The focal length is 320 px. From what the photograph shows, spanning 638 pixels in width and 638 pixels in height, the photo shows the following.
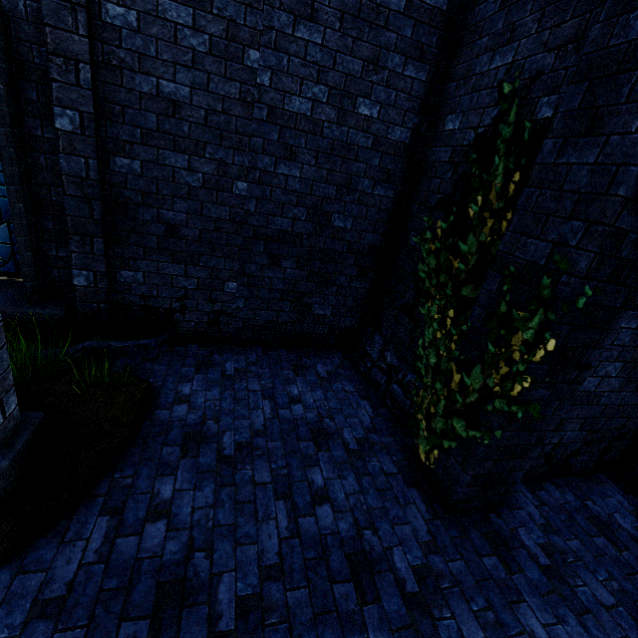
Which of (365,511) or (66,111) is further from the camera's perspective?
(66,111)

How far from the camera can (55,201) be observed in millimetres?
4078

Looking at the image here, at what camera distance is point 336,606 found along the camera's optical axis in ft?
8.05

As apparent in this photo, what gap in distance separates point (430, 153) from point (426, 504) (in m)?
4.58

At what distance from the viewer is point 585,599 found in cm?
287

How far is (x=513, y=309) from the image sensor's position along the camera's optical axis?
8.71ft

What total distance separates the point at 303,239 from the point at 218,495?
3.63m

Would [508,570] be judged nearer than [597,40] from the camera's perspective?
No

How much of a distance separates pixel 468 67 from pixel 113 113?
4394mm

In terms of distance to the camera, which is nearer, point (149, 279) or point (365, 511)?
point (365, 511)

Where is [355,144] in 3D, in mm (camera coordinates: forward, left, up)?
(4613, -526, 2530)

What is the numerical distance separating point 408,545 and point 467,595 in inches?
21.8

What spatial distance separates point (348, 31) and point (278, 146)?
159 cm

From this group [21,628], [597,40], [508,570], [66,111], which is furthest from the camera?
[66,111]

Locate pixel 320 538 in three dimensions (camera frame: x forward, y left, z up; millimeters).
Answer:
(2891, -14, -1992)

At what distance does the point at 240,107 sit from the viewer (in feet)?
13.4

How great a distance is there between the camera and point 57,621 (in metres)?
2.08

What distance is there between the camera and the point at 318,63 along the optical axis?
4.09 meters

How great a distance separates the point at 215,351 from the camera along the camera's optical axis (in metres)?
5.29

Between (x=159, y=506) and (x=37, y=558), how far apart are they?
2.70ft

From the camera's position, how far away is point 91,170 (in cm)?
397

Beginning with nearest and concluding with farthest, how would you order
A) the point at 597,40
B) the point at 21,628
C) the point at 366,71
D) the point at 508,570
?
the point at 21,628 → the point at 597,40 → the point at 508,570 → the point at 366,71

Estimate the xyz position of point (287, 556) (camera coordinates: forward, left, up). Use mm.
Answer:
(2701, 266, -2013)
